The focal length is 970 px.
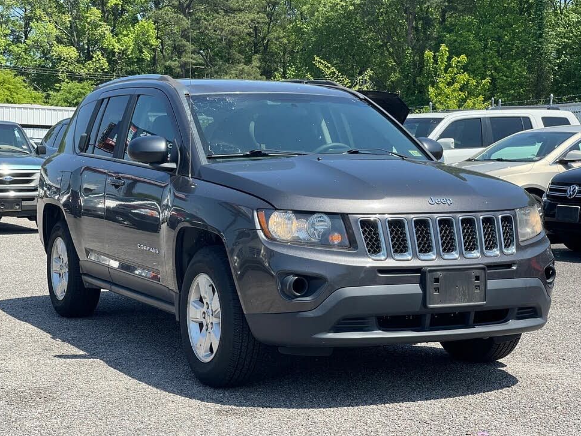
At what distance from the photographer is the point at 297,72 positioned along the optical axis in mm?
78004

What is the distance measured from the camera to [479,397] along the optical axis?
17.3ft

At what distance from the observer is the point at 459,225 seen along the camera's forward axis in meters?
5.12

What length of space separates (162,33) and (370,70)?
1772cm

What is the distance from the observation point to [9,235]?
51.1 feet

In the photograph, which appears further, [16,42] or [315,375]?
[16,42]

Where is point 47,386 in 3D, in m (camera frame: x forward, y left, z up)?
(5.54, 1.40, -0.97)

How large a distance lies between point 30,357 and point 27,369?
1.22 feet

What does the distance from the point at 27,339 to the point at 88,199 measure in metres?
1.12

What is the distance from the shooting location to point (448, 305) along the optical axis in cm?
498

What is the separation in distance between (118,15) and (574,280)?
73.4m

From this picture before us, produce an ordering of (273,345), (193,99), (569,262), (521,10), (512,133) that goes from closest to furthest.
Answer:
(273,345)
(193,99)
(569,262)
(512,133)
(521,10)

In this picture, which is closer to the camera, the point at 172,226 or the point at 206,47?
the point at 172,226

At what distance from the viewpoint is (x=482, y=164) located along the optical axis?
565 inches

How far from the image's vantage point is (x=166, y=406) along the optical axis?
509 cm

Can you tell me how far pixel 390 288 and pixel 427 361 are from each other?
150 cm

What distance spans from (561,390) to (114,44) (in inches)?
2919

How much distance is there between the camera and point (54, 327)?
750 centimetres

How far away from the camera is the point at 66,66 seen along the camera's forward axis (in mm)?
76134

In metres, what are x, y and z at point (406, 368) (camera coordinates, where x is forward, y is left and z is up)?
(5.98, -0.72, -0.93)

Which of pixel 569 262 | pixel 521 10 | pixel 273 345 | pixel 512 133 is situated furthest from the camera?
pixel 521 10

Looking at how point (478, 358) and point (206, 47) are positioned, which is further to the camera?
point (206, 47)

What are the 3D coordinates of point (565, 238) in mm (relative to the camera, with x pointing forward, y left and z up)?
(12553, -3577, -265)
